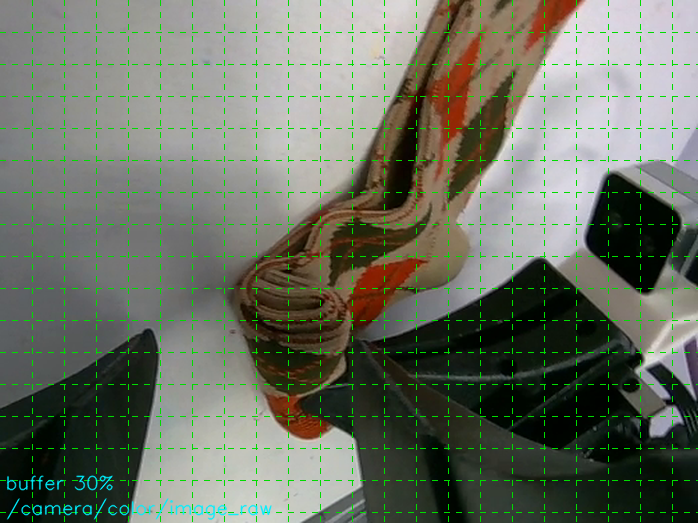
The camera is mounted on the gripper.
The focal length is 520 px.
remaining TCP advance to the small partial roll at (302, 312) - 2.0 cm
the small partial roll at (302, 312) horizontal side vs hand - right
